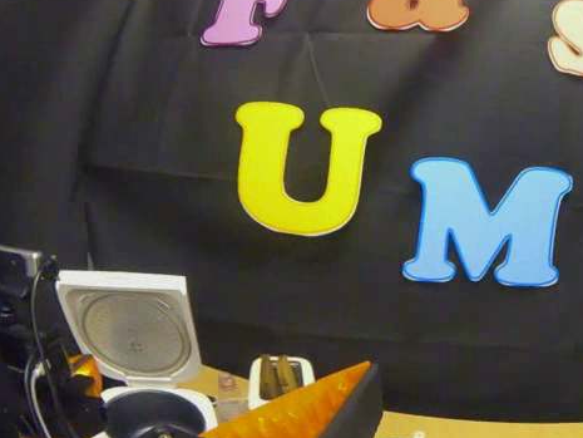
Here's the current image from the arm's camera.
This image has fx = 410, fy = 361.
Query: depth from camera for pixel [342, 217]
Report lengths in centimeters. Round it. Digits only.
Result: 87
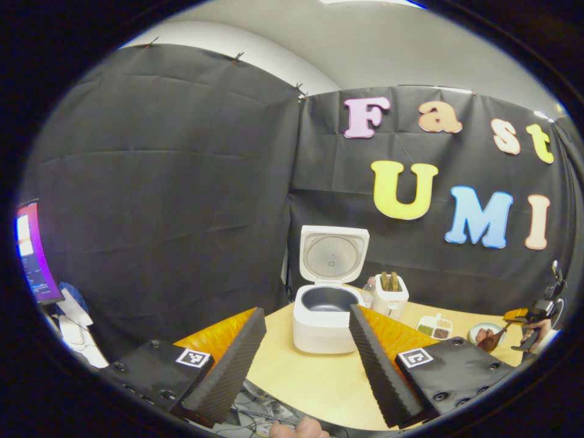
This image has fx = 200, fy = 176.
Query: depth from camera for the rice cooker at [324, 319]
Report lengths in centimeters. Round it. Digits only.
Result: 50
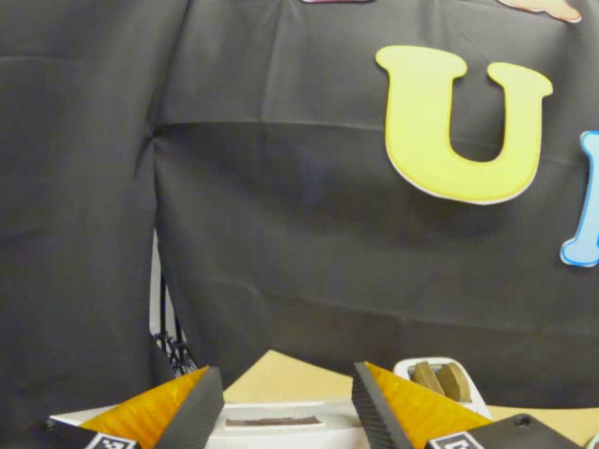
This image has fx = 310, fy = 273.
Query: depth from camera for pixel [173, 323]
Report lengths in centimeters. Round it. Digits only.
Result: 89
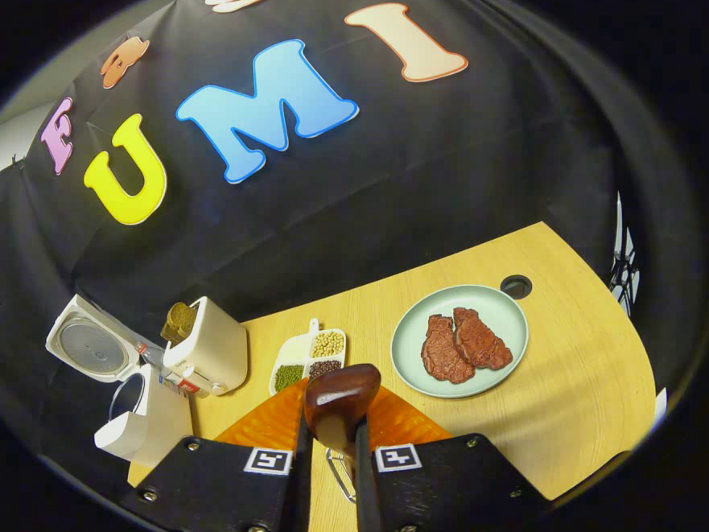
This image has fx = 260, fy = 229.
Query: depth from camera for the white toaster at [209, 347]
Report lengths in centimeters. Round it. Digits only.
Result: 44
